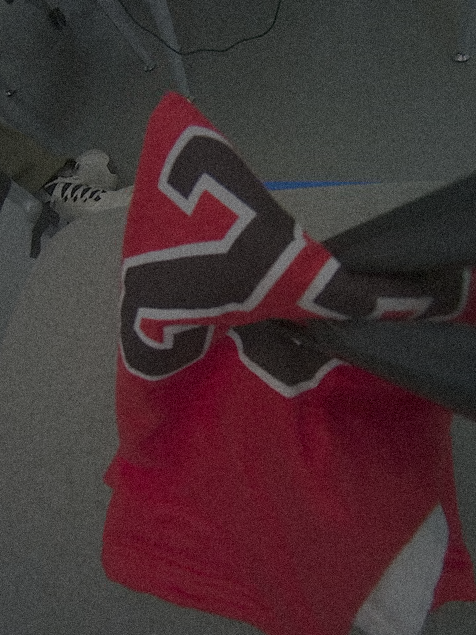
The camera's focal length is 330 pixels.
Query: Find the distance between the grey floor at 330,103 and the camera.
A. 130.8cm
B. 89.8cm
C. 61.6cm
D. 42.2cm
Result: B
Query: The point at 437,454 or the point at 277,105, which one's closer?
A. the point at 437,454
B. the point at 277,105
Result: A
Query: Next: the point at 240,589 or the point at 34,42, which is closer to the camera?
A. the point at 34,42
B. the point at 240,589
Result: B
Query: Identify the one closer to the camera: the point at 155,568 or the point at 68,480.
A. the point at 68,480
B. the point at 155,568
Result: B
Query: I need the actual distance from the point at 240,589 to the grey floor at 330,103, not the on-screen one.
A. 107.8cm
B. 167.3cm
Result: A
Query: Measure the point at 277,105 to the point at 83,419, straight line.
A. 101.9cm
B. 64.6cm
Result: A
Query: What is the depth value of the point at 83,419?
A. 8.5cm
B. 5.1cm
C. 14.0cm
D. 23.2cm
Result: D
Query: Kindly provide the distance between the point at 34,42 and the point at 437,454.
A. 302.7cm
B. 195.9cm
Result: B
